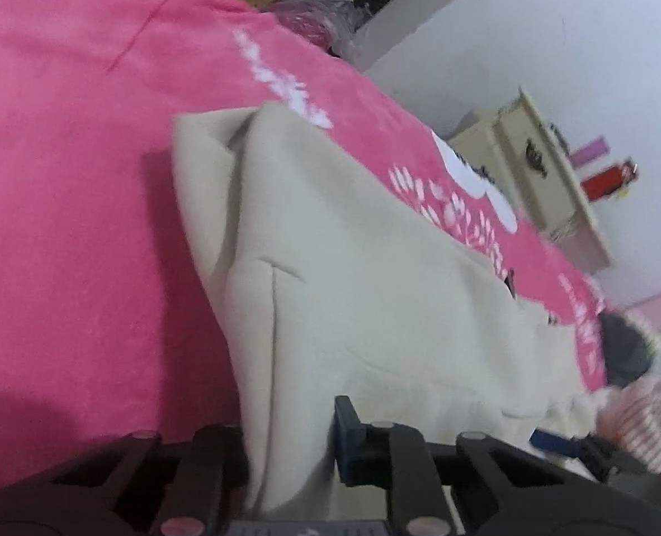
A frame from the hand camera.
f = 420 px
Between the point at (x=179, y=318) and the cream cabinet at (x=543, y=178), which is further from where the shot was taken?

The cream cabinet at (x=543, y=178)

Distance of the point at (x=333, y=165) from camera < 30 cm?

Yes

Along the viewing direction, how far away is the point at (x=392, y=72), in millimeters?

Approx. 1385 mm

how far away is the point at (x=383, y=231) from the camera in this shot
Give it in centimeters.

Approx. 19.8 cm

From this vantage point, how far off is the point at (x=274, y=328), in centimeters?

Approx. 12.6 cm

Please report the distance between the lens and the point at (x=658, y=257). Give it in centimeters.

Approx. 114.3 cm

